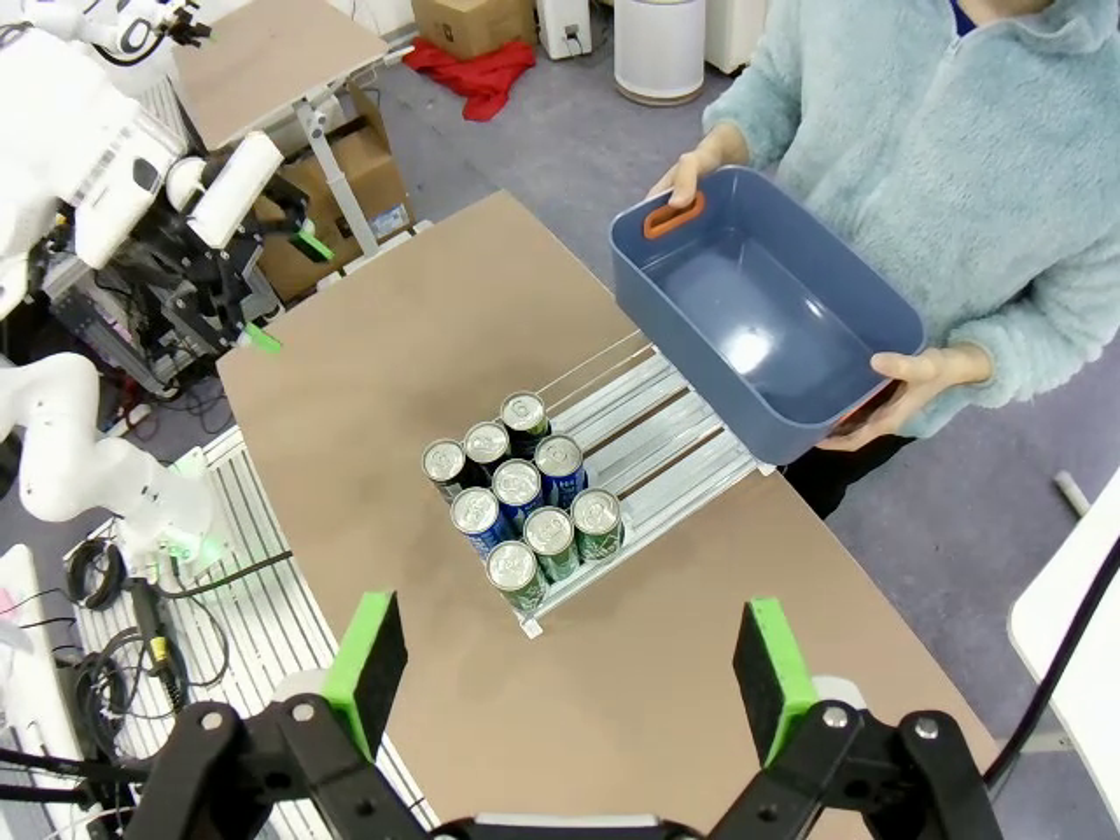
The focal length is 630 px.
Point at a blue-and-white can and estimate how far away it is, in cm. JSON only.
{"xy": [557, 459], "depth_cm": 67.5}
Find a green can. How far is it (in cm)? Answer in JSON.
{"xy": [550, 532], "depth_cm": 64.0}
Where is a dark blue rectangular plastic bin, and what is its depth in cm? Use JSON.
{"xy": [748, 293], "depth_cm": 64.2}
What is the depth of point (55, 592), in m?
1.723
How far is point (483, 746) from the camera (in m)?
0.676
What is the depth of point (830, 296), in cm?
60.2
